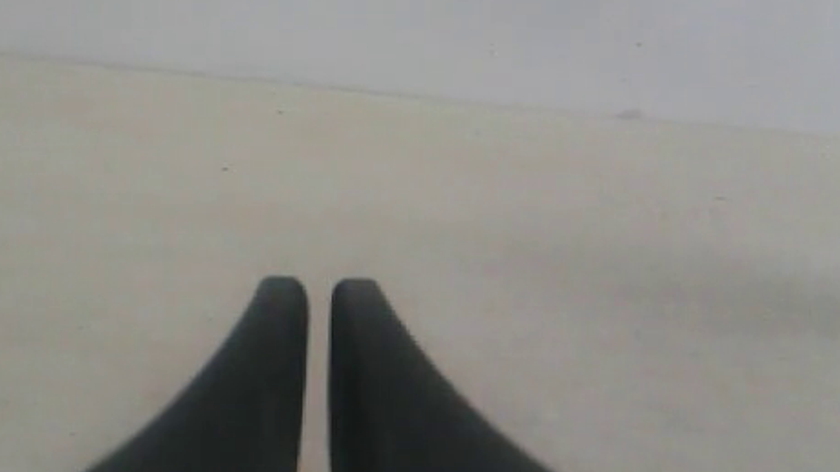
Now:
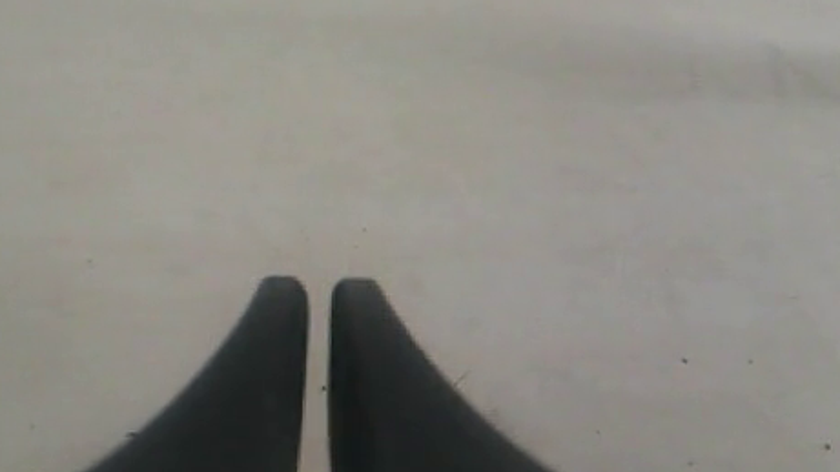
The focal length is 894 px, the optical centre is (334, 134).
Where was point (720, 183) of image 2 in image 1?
[829, 432]
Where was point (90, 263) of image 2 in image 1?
out of view
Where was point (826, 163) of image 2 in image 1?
out of view
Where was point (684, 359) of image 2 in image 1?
out of view
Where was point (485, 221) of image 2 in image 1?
[582, 459]
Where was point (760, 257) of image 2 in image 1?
out of view
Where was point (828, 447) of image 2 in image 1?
out of view
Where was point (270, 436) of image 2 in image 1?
on the gripper
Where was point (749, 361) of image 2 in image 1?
out of view
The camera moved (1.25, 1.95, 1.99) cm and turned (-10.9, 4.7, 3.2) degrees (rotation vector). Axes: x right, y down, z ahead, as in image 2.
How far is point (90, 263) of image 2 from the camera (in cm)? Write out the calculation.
Same point in image 1: out of view, so can't triangulate
Estimated depth ≈ 33.9 cm
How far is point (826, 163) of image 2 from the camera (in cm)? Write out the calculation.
Same point in image 1: out of view, so can't triangulate
Estimated depth ≈ 46.7 cm
